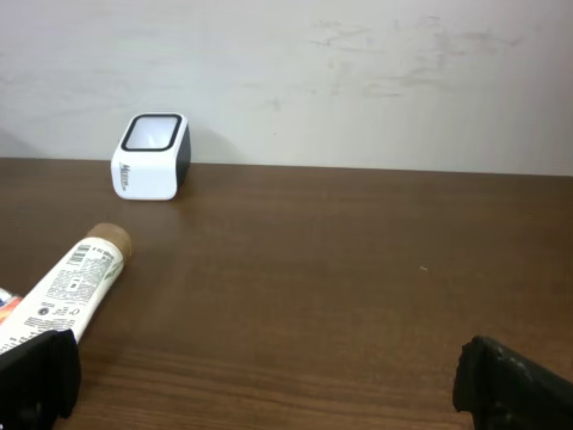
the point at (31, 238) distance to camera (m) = 0.442
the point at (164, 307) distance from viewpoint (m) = 0.346
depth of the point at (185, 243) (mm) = 434
